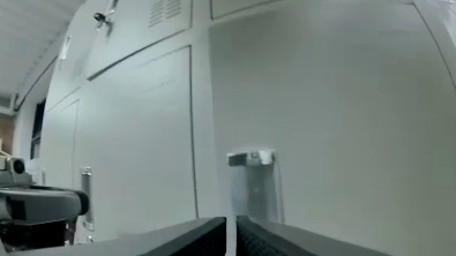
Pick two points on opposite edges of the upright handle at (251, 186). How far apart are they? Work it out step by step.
Real size ≈ 4.4 cm
Opposite edges: (231, 189), (279, 184)
Size in the image = √((279 − 231)² + (189 − 184)²) = 48 px
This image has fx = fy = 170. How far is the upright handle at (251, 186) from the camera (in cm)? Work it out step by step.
Distance from the camera = focal length × real size / size in the image = 170 × 4.4 / 48 = 15.6 cm
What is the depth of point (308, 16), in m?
0.161
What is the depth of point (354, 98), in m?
0.136
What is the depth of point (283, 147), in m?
0.150
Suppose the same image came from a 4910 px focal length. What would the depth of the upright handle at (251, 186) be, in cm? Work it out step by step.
Distance from the camera = focal length × real size / size in the image = 4910 × 4.4 / 48 = 450.1 cm
